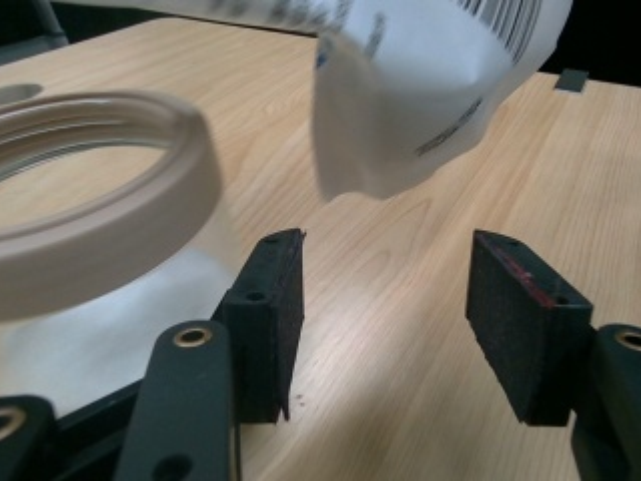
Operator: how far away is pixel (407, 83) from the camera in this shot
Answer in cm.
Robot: 8.7 cm
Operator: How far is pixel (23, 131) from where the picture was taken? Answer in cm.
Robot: 13.0 cm
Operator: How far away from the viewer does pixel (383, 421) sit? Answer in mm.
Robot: 145 mm
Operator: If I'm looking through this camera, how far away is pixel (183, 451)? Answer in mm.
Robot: 48 mm
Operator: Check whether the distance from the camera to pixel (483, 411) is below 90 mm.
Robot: No
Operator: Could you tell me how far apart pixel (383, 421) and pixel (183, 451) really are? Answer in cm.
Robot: 11.1 cm
